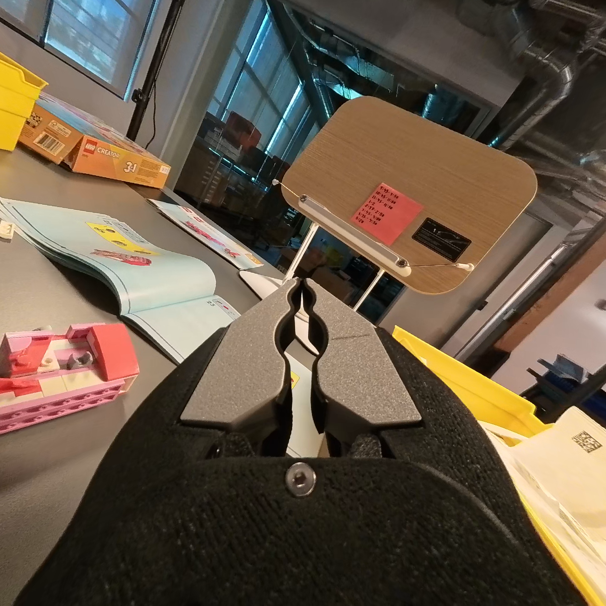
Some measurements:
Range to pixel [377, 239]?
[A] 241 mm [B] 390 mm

B

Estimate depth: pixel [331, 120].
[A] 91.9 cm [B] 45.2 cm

B

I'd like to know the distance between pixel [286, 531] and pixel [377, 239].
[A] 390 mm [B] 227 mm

A

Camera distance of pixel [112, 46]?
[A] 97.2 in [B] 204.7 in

A

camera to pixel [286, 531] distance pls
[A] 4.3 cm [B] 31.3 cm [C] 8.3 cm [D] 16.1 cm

A

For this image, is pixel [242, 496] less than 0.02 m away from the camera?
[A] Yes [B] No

B

